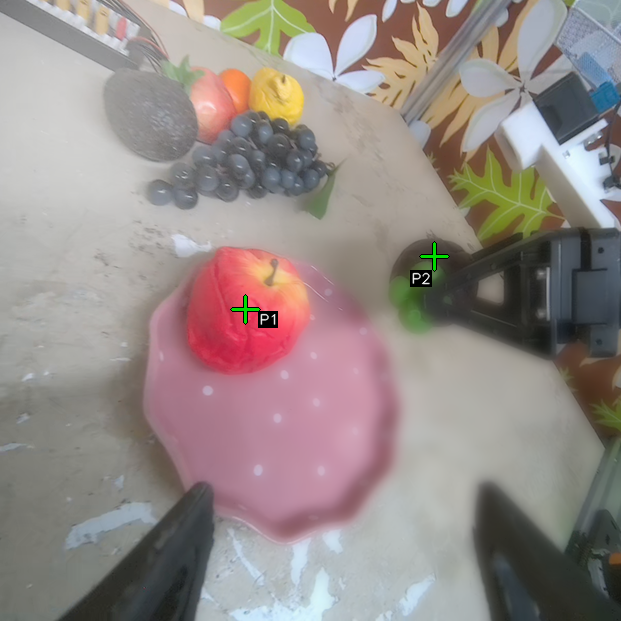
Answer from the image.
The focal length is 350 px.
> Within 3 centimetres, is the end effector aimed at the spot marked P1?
no
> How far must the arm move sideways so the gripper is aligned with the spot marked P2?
6.2 centimetres right to line up with the spot marked P2.
